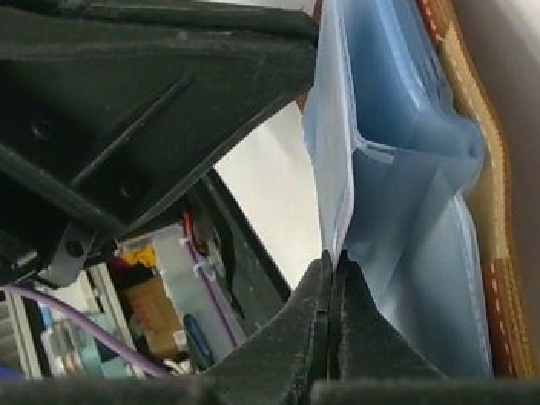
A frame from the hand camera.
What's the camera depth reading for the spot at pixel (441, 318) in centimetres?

10.8

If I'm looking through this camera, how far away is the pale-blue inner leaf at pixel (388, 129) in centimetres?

11.4

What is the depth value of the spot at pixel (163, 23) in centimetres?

16.7

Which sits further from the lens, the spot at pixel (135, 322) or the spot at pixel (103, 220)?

spot at pixel (135, 322)

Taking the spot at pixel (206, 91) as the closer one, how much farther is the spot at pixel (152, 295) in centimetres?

249.2

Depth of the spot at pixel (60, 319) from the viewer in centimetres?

258.3

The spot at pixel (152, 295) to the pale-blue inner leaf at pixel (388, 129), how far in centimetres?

263.0

